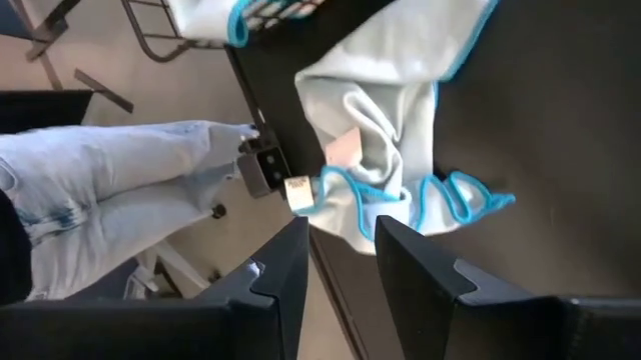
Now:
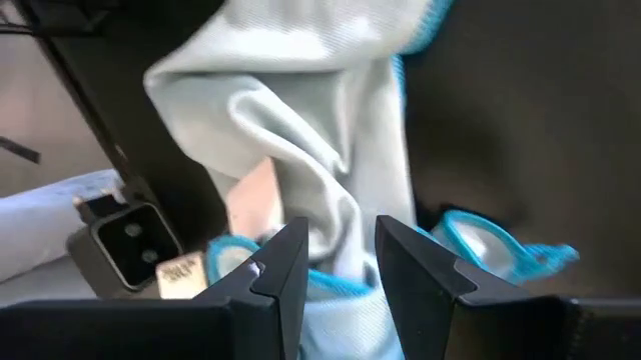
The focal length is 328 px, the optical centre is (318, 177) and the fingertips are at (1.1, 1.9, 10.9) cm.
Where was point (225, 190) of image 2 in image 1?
[325, 143]
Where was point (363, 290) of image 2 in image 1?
[398, 199]
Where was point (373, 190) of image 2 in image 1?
[411, 152]
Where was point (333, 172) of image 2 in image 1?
[391, 140]
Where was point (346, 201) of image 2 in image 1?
[396, 155]
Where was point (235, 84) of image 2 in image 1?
[347, 86]
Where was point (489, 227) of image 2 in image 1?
[477, 184]
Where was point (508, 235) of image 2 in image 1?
[485, 189]
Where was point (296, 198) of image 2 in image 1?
[369, 151]
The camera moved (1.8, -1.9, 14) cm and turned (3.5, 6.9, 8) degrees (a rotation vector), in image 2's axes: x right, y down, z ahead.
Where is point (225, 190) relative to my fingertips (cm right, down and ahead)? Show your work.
Same point in image 1: (325, 143)
Lens distortion: small
Corrected for the turn = (325, 143) rotated by (-3.5, -6.9, -8) degrees = (282, 165)
Parallax in x = 282 - 225 = 57 px
Pixels from centre = 282 - 318 = -36 px
Depth = (focal length · move right - pixels from centre · move ahead) / parallax = (328 · 1.8 - (-36) · 14) / 57 = (590.4 - (-504)) / 57 = 1094.4 / 57 = 19.2 cm
Right of the camera = (x - centre x) · depth / focal length = (225 - 318) · 19.2 / 328 = -5.4 cm
Down from the camera = (y - centre y) · depth / focal length = (190 - 177) · 19.2 / 328 = 0.8 cm
Offset = (right, down, depth) - fingertips = (-5.4, 0.8, 19.2) - (1.1, 1.9, 10.9) = (-6.5, -1.1, 8.3) cm
Between the fingers? no
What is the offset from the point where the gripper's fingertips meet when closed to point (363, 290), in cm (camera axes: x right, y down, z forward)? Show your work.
Same point in image 1: (398, 199)
Lens distortion: small
Corrected for the turn = (398, 199) rotated by (-3.5, -6.9, -8) degrees = (361, 210)
Parallax in y = 210 - 290 = -80 px
Pixels from centre = 210 - 177 = 33 px
Depth = (focal length · move down - pixels from centre · move ahead) / parallax = (328 · (-1.9) - 33 · 14) / (-80) = (-623.2 - 462) / (-80) = -1085.2 / (-80) = 13.6 cm
Right of the camera = (x - centre x) · depth / focal length = (363 - 318) · 13.6 / 328 = 1.9 cm
Down from the camera = (y - centre y) · depth / focal length = (290 - 177) · 13.6 / 328 = 4.7 cm
Offset = (right, down, depth) - fingertips = (1.9, 4.7, 13.6) - (1.1, 1.9, 10.9) = (0.8, 2.8, 2.7) cm
Between the fingers? no
